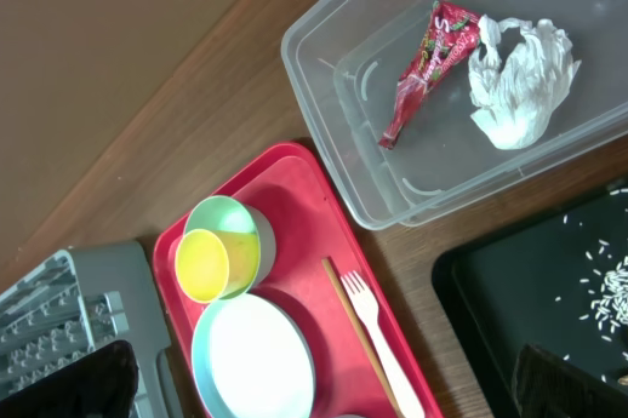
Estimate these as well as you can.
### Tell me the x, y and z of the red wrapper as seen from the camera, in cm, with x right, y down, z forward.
(11.1, -15.4, 34.1)

